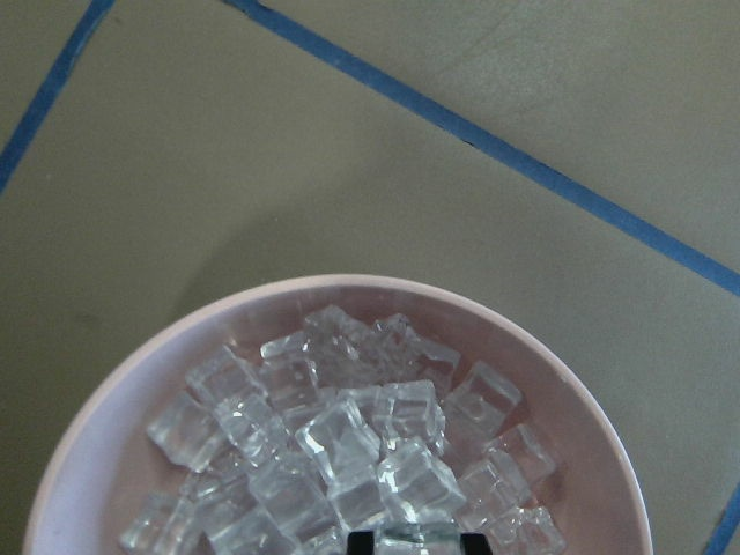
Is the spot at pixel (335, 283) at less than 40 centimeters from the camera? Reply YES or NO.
YES
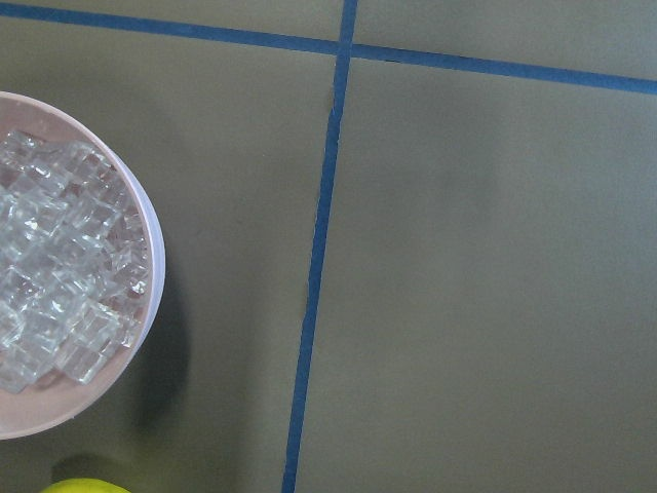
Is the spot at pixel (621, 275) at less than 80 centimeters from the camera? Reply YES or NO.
YES
